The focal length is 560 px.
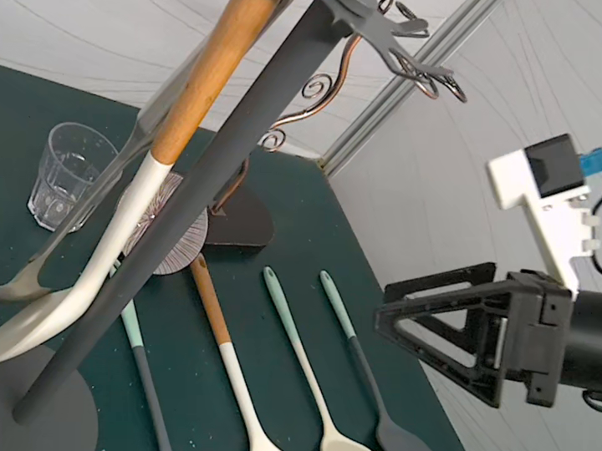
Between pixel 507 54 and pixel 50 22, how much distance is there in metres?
0.679

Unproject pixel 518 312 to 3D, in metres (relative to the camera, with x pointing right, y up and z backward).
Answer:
(0.114, -0.046, -0.340)

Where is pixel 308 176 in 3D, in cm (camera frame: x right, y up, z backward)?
(0.4, 8.1, -105.6)

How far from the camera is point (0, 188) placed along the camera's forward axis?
1.844 feet

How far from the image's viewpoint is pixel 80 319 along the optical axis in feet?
1.155

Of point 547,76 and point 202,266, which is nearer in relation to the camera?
point 202,266

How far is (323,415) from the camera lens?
0.687 m

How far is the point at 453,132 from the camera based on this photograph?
3.300ft

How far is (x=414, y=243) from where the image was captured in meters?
1.027

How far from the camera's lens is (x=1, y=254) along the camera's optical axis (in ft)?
1.681

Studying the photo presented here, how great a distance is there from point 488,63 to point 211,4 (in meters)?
0.453

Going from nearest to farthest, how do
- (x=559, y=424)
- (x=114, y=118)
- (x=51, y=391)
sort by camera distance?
(x=51, y=391) → (x=114, y=118) → (x=559, y=424)

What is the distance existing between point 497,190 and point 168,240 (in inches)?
7.58

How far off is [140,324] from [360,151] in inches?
25.55

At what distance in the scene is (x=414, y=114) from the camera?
1.061 meters

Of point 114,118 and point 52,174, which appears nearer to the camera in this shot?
point 52,174

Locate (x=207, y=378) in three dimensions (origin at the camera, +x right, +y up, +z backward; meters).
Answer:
(-0.105, -0.158, -0.604)

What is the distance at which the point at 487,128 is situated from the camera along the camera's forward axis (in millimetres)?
971

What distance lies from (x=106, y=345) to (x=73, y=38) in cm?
40.7

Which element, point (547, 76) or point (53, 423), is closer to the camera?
point (53, 423)

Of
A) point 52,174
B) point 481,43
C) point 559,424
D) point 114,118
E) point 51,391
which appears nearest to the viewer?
point 51,391

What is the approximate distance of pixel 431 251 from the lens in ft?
3.298

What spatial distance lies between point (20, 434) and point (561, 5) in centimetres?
89.7
